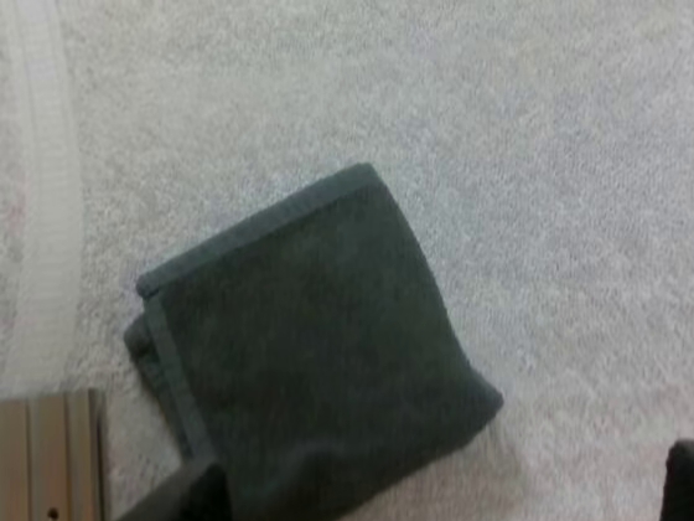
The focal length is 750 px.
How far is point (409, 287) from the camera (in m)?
0.36
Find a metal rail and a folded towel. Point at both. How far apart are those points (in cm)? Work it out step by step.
Metal rail: at (51, 472), depth ≈ 36.6 cm
Folded towel: at (311, 361), depth ≈ 35.8 cm
Gap in the image plane ≈ 13.7 cm
Depth gap = 36.6 − 35.8 = 0.8 cm
Total distance = √(gap in the image plane² + depth gap²) = √(13.7² + 0.8²) = 13.7 cm
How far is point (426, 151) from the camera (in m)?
0.40
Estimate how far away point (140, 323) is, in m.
0.37
